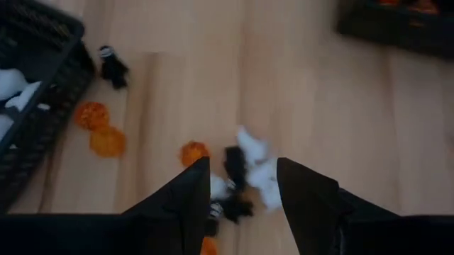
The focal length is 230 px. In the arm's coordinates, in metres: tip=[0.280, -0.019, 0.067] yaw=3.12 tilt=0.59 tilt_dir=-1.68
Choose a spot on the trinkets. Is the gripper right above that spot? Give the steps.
Trinkets: at (247, 166)
Going straight down, the gripper lands at: (237, 175)
Offset right in the picture ~ 0.008 m
Offset up in the picture ~ 0.006 m
Picture right, in the arm's axes = (cos(yaw), sin(yaw)) = (cos(3.12), sin(3.12)) = (-1.000, 0.022)
Picture up, in the arm's axes = (-sin(yaw), cos(yaw)) = (-0.022, -1.000)
Move = offset right * picture right + offset up * picture up = 0.008 * (-1.000, 0.022) + 0.006 * (-0.022, -1.000) = (-0.008, -0.006) m
New position = tip + move = (0.280, -0.019) + (-0.008, -0.006) = (0.272, -0.025) m
Length of the move = sqrt((-0.008)**2 + (-0.006)**2) = 0.010 m
Lined up (within 0.02 m)? 0.010 < 0.02, so yes
